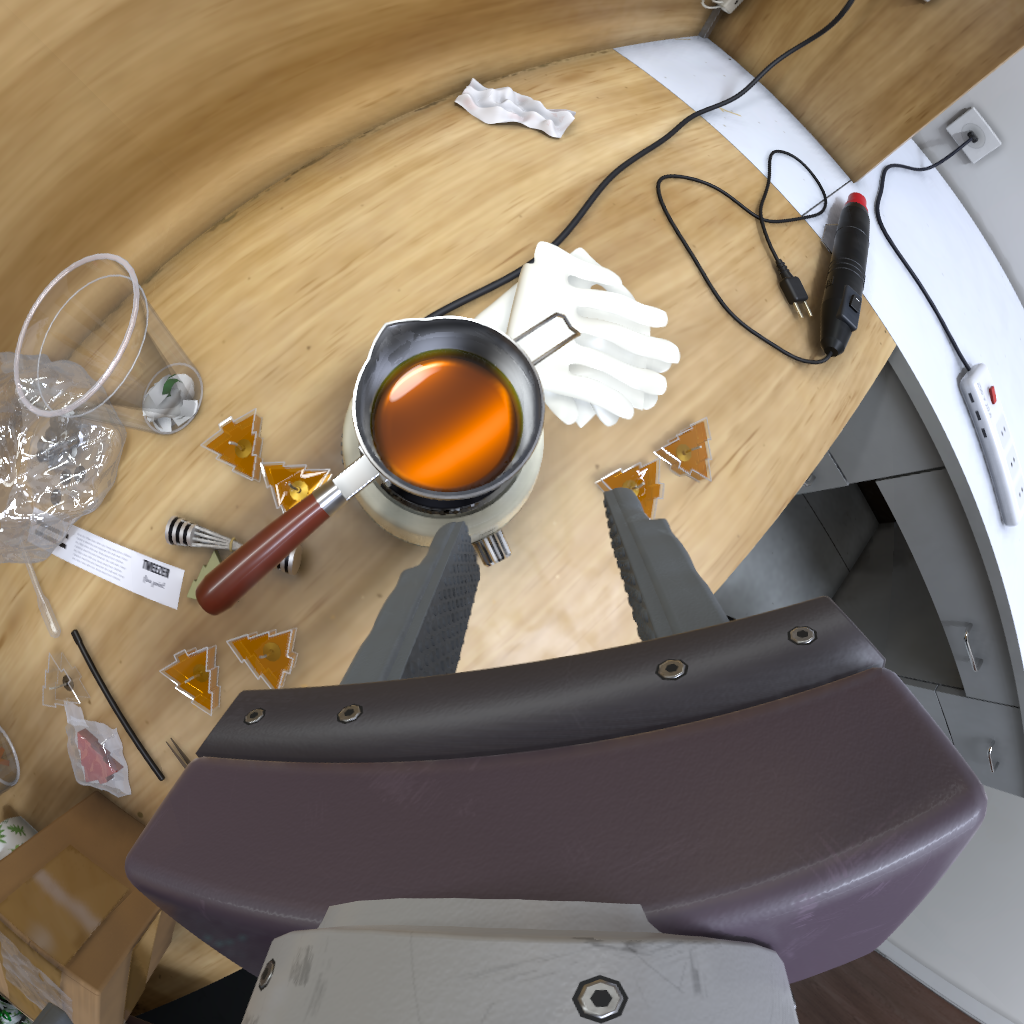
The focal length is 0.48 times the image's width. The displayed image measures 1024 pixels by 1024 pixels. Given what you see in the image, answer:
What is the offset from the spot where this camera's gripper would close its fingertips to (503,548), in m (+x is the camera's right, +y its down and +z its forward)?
(-0.016, 0.012, 0.093)

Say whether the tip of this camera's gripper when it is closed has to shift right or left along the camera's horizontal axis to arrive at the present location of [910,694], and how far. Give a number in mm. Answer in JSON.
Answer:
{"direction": "right", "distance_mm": 39}

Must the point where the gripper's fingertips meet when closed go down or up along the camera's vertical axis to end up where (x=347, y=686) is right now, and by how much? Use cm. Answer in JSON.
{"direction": "down", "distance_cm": 2.2}

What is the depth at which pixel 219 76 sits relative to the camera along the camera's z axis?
0.584ft

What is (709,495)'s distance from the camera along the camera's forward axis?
0.34 metres

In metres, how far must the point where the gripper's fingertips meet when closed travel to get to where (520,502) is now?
0.08

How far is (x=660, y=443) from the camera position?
0.34m

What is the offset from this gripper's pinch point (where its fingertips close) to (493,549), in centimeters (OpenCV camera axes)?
(-2.1, 1.3, 9.1)

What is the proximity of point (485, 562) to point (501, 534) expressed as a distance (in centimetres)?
1.9

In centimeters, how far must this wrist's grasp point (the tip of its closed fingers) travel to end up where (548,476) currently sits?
14.1

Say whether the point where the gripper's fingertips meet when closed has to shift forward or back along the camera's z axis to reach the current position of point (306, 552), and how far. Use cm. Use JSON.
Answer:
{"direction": "forward", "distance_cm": 10.6}

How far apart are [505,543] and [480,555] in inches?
0.63

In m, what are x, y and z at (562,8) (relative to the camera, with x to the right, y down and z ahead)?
(0.049, -0.484, 0.286)

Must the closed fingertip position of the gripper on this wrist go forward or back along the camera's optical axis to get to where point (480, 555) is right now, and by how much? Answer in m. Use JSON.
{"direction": "forward", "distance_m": 0.096}

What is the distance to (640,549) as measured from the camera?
12.5 cm

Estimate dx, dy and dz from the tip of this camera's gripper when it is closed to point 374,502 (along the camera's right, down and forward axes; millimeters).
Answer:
(-82, -14, 61)

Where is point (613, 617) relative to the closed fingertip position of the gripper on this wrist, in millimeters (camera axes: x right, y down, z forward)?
(58, 63, 136)

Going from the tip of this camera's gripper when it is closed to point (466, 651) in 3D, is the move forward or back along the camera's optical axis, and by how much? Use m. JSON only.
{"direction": "forward", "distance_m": 0.118}

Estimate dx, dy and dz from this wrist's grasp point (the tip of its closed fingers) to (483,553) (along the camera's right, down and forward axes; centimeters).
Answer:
(-2.7, 1.5, 9.3)

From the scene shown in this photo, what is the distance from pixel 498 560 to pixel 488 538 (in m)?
0.01
